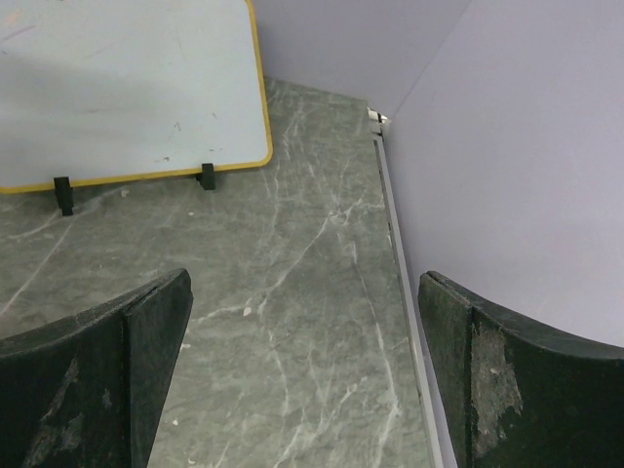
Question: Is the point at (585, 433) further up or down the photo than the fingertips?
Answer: Down.

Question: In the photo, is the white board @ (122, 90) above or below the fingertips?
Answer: Above.

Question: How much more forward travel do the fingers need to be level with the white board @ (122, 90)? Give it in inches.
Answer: 11.5 in.

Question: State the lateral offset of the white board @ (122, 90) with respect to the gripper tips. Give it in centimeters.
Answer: Left 20.9 cm.

